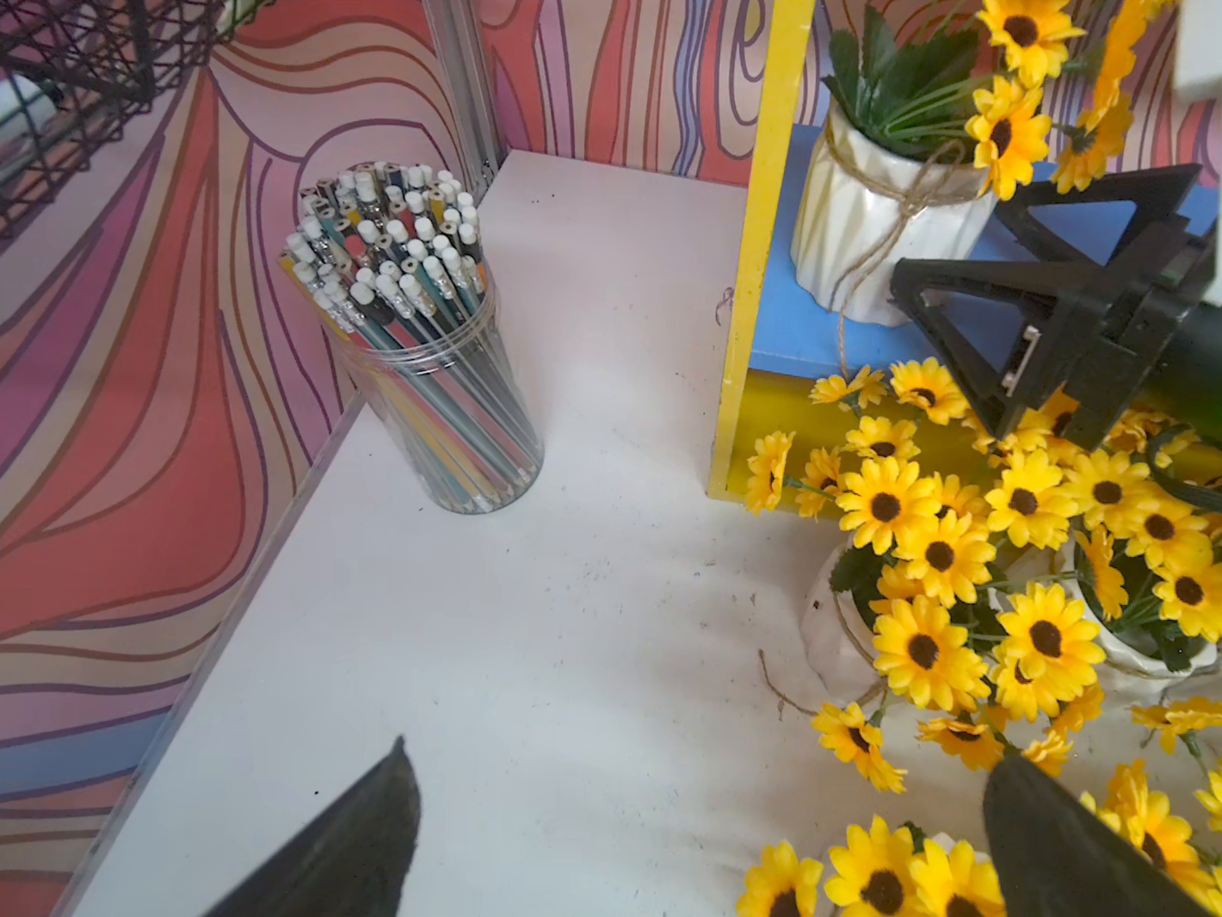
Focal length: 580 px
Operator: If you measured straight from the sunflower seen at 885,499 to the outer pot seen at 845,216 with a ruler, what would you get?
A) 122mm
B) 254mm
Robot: A)
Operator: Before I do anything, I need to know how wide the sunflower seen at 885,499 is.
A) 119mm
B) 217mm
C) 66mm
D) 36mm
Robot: D)
